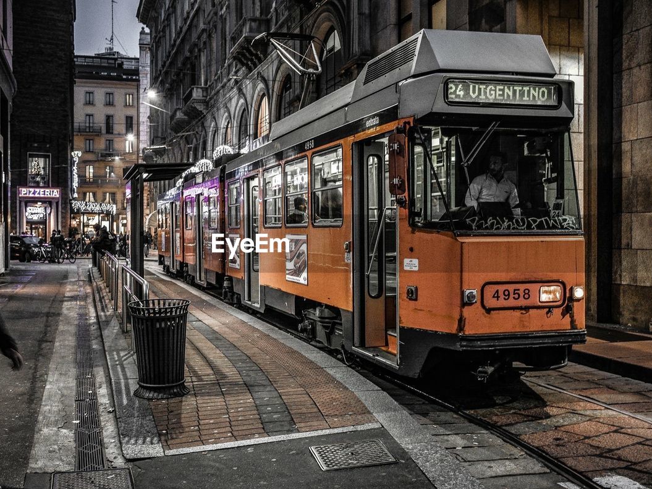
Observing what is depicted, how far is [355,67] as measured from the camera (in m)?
19.6

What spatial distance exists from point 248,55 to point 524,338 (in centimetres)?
2615

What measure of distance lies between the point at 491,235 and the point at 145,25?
224ft

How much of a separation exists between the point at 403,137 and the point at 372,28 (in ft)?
45.8

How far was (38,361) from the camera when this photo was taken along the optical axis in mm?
9151

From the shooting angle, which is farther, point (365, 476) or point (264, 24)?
point (264, 24)

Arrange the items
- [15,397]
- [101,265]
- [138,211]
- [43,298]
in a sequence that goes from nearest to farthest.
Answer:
[15,397] < [138,211] < [43,298] < [101,265]

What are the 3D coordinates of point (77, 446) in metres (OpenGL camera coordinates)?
(-2.00, -1.62, -5.55)

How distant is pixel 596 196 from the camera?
1179 centimetres

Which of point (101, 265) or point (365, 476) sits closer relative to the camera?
point (365, 476)

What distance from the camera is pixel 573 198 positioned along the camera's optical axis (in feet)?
22.6

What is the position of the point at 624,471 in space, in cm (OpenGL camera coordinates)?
(213, -162, -500)

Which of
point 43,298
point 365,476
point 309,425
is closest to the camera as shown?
point 365,476

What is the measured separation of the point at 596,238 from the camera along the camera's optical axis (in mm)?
11786

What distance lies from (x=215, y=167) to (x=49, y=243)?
28797 mm

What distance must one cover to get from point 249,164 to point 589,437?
8.53 metres

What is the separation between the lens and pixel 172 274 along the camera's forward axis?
84.2 ft

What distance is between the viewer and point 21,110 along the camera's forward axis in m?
48.5

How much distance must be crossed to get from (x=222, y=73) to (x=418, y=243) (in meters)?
31.9

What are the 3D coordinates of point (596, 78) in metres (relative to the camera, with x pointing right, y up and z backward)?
(4.53, 2.78, -11.70)

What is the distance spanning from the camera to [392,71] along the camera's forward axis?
287 inches

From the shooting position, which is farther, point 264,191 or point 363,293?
point 264,191

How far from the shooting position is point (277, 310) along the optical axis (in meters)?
12.5
